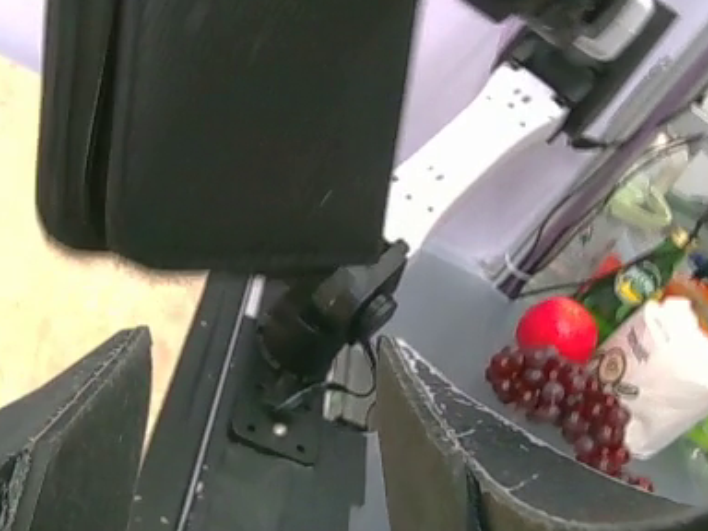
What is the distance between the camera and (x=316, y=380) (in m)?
0.58

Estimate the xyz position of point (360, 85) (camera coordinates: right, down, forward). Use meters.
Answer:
(0.002, -0.051, 0.204)

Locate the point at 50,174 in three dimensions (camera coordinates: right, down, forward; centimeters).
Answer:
(-7.2, -2.2, 16.5)

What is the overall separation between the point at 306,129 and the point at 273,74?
0.063 ft

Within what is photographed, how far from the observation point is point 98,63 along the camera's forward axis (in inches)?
6.19

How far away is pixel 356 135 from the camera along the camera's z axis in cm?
20.8

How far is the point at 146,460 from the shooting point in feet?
1.56

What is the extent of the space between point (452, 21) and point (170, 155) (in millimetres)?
622

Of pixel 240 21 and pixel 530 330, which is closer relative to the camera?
pixel 240 21

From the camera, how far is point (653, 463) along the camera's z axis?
75.8 cm

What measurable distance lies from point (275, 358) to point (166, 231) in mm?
414

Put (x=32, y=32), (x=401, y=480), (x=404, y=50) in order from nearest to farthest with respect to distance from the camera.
(x=401, y=480) → (x=404, y=50) → (x=32, y=32)

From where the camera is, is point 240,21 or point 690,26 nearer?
point 240,21

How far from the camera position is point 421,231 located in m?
0.51

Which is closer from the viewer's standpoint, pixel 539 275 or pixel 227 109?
pixel 227 109

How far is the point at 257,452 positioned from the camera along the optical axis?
1.713 feet

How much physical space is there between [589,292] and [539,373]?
6.56 inches

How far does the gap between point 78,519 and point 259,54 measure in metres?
0.12

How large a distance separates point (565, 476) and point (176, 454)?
1.473 ft

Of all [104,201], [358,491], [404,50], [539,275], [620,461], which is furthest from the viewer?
[539,275]

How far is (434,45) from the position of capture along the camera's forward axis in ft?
2.44

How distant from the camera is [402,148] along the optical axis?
81.1 centimetres

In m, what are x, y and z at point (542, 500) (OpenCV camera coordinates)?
(0.017, 0.022, 0.069)
